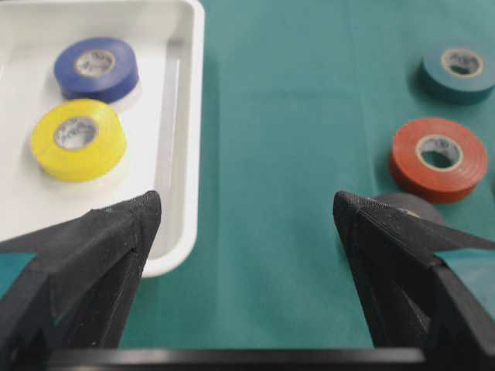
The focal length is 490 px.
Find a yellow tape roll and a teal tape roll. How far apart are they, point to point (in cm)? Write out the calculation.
Yellow tape roll: at (78, 139), depth ≈ 42.3 cm
Teal tape roll: at (458, 69), depth ≈ 46.6 cm
Difference across the image ≈ 35.4 cm
Depth difference = 46.6 − 42.3 = 4.3 cm
Straight-line distance = √(difference across the image² + depth difference²) = √(35.4² + 4.3²) = 35.7 cm
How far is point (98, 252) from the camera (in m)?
0.11
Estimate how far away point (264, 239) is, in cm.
37.5
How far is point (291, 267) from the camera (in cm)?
36.2
